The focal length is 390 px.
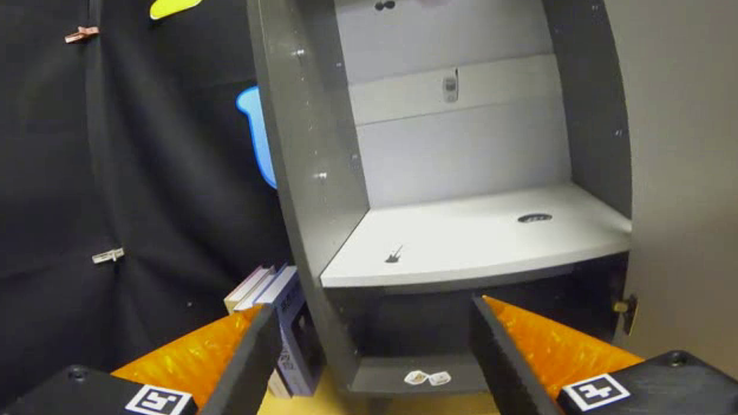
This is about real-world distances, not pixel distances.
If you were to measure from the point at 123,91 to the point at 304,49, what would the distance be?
2.461 ft

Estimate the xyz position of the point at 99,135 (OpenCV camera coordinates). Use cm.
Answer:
(-76.8, -19.1, 86.4)

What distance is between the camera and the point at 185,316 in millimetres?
1024

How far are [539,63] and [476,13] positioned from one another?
0.454 ft

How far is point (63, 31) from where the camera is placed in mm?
708

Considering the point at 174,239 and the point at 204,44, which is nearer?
the point at 204,44

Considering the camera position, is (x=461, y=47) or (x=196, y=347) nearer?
(x=196, y=347)

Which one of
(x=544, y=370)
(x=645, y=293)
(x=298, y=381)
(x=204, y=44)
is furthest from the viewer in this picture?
(x=204, y=44)

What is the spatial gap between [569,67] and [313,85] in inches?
14.33

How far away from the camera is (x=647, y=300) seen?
294mm

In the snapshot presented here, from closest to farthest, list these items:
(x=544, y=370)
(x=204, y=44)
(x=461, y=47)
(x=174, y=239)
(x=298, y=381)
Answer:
(x=544, y=370), (x=461, y=47), (x=298, y=381), (x=204, y=44), (x=174, y=239)

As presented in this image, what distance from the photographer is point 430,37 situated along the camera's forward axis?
54.6 centimetres

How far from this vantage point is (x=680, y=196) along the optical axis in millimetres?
231

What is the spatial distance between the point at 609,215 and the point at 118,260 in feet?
3.876

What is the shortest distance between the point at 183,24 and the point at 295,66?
2.119 feet

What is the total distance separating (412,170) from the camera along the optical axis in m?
0.626

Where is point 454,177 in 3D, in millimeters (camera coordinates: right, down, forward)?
(141, -53, 616)

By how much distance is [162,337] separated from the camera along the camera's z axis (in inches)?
40.90

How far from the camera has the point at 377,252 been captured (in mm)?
457

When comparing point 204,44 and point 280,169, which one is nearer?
point 280,169

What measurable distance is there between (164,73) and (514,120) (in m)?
0.837

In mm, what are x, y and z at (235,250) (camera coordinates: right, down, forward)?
(-342, 135, 938)

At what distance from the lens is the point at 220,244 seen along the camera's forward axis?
939mm
